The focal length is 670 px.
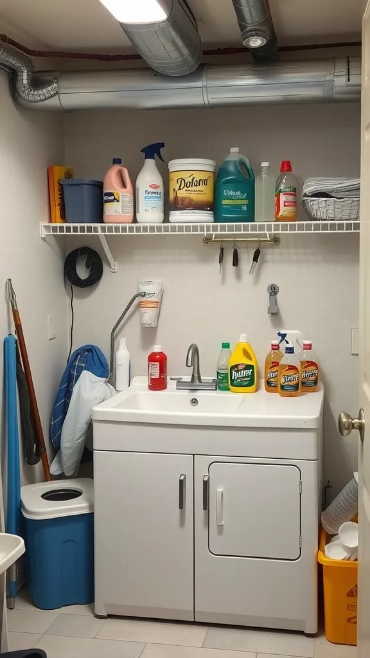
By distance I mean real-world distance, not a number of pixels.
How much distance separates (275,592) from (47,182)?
1.94 metres

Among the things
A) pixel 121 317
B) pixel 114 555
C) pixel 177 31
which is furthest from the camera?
pixel 121 317

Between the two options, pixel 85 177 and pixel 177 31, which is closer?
pixel 177 31

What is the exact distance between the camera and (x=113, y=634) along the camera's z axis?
2506 millimetres

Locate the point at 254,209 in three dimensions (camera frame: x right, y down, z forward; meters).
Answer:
(0.29, -0.51, 2.83)

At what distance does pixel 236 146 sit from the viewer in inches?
116

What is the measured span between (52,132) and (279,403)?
5.12 feet

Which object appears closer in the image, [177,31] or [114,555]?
[177,31]

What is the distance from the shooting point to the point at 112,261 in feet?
10.1

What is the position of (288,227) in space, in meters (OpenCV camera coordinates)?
(0.43, -0.41, 2.74)

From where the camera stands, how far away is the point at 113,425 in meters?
2.55

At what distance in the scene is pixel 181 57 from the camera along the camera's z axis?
2.36 meters

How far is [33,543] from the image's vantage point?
2654 mm

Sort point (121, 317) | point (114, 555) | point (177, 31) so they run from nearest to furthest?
point (177, 31)
point (114, 555)
point (121, 317)

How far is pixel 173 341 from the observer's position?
3.09 metres

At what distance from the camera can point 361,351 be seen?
67.8 inches

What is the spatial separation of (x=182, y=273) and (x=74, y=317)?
1.86 feet

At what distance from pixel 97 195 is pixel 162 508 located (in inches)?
53.3

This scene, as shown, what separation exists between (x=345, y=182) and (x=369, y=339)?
116 cm

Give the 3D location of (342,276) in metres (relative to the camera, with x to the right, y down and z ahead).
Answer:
(0.68, -0.23, 2.90)

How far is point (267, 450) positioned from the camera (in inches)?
96.0

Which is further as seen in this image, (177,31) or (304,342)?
(304,342)

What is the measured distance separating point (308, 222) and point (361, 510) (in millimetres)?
1238
